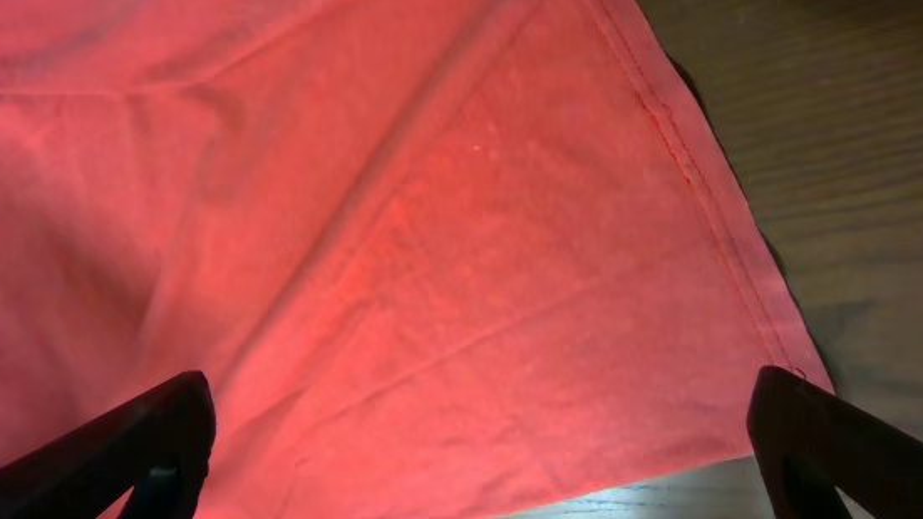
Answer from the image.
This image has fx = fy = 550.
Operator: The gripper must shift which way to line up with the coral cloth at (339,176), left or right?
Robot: Left.
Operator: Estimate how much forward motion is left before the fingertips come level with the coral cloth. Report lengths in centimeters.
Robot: 19.6 cm.
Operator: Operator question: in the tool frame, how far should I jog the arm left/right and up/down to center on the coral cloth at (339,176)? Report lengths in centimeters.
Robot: Left by 7.4 cm and down by 2.9 cm.
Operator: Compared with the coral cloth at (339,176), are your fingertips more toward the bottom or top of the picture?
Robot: Bottom.
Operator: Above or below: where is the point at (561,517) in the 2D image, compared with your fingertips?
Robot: Below.
